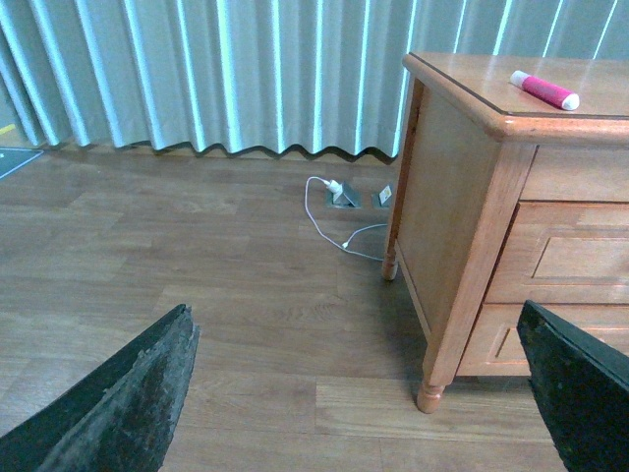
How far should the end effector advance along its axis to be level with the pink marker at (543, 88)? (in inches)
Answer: 14.2 inches
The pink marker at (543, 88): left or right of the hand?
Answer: right
